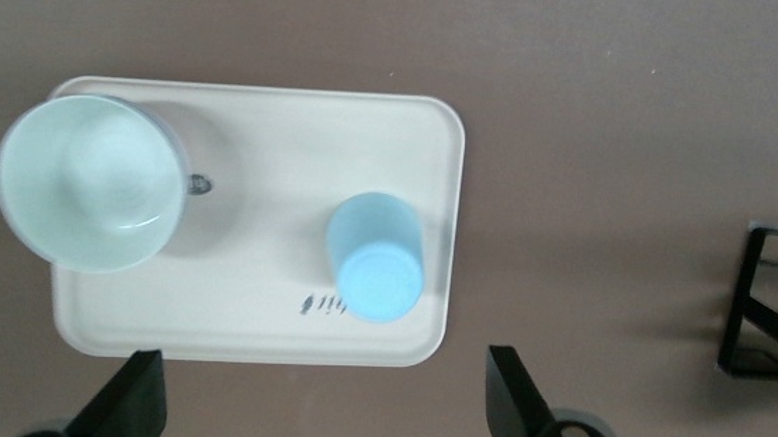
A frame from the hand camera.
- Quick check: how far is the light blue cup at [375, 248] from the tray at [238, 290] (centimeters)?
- Approximately 14.7cm.
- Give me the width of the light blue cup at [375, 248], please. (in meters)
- Maybe 0.060m.
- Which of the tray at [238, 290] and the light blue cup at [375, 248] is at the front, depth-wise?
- Looks like the light blue cup.
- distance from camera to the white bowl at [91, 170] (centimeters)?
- Somewhere near 38.4cm.
